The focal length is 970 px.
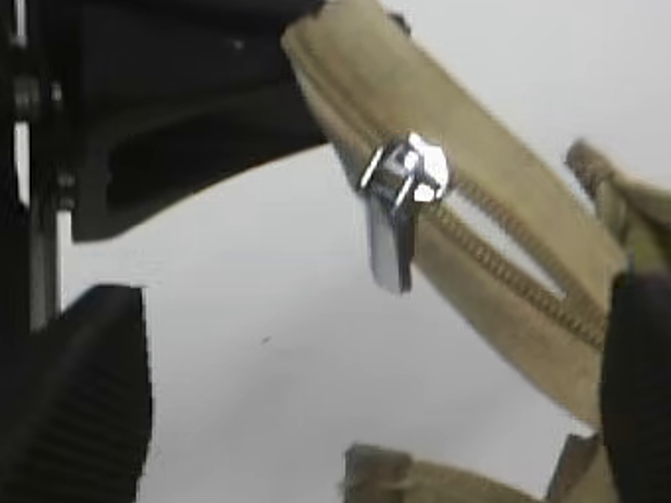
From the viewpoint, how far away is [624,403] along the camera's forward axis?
0.11 m

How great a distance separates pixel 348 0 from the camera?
0.612 feet

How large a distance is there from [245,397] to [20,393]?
34.9 centimetres

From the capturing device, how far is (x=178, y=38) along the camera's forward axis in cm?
19.1

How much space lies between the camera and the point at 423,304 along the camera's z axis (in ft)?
1.47

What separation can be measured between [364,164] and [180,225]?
1.142 ft

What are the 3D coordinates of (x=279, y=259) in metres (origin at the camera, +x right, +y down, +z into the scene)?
(-0.028, 0.004, 0.488)

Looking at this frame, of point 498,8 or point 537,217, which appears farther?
point 498,8

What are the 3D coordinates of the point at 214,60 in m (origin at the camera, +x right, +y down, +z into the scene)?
(-0.024, -0.038, 0.192)

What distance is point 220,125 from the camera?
20.8cm

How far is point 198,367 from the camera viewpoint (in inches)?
17.90

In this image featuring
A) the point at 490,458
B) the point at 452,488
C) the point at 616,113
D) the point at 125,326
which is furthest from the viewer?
the point at 616,113

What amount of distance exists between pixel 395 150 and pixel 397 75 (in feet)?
0.05

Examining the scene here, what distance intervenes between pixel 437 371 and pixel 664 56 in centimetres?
24.1

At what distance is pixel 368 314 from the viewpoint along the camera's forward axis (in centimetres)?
45.4

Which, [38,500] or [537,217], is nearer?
[38,500]

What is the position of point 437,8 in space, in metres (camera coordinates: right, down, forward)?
(0.065, -0.156, 0.610)

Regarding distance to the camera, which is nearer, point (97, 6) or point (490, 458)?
point (97, 6)

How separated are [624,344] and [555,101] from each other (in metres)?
0.44

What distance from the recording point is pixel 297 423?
425mm

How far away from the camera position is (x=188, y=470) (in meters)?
0.42

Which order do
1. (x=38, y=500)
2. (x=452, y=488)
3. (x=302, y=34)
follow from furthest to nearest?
(x=302, y=34)
(x=452, y=488)
(x=38, y=500)

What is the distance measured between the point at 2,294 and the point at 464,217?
8.0 centimetres
